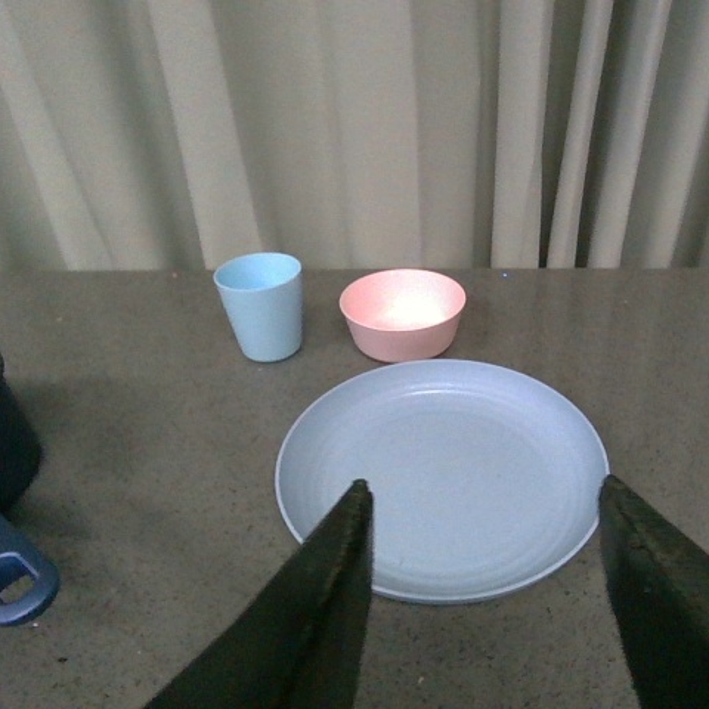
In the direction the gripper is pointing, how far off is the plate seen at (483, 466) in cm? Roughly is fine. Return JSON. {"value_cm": 26}
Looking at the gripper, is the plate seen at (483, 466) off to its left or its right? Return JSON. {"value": "right"}
